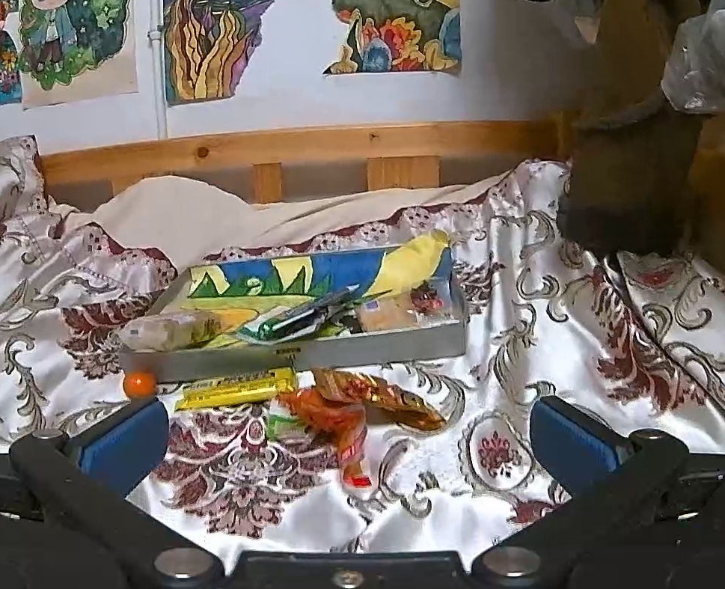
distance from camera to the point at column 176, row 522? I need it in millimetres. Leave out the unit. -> 364
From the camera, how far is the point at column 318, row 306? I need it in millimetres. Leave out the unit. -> 566
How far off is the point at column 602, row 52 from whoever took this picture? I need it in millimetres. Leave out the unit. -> 496
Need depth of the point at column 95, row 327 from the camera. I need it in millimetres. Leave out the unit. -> 614
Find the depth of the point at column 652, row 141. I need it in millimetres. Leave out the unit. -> 484
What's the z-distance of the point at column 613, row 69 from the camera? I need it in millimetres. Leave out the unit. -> 485
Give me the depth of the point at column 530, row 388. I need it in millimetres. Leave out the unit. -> 467
